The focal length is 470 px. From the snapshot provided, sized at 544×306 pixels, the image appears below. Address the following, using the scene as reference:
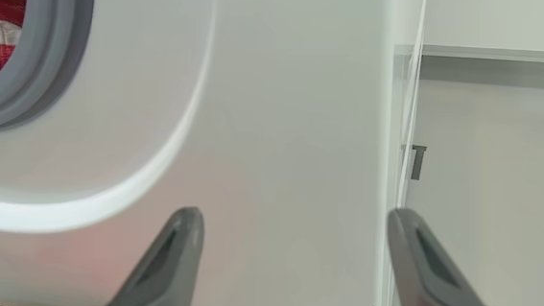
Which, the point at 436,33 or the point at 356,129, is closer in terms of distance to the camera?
the point at 356,129

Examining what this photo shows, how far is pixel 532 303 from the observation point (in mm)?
465

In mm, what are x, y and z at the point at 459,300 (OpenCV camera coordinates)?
(33, 26, 80)

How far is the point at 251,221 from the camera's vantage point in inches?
10.23

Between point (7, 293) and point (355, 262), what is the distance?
317 mm

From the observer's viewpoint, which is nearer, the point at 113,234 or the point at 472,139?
the point at 113,234

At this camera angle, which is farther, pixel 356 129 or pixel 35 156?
pixel 35 156

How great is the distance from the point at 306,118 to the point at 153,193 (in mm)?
106

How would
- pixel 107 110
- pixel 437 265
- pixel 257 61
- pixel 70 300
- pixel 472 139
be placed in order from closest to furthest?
pixel 437 265
pixel 257 61
pixel 107 110
pixel 70 300
pixel 472 139

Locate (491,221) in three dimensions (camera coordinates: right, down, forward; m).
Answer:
(0.271, 0.084, 0.568)

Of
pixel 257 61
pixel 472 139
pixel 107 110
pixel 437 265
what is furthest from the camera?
pixel 472 139

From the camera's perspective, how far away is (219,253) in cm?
28.5

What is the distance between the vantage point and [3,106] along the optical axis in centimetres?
28.0

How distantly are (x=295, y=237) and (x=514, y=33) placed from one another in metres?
0.627

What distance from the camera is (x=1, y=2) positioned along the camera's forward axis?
0.346 metres

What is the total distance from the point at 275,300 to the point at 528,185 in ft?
1.517

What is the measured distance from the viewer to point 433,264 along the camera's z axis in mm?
92

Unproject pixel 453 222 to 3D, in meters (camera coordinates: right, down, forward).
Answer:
(0.225, 0.086, 0.573)

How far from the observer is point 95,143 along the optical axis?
0.277 meters

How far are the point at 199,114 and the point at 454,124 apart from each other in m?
0.614

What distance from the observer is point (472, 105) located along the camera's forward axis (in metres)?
0.783

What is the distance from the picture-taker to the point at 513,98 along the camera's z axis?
0.786 meters
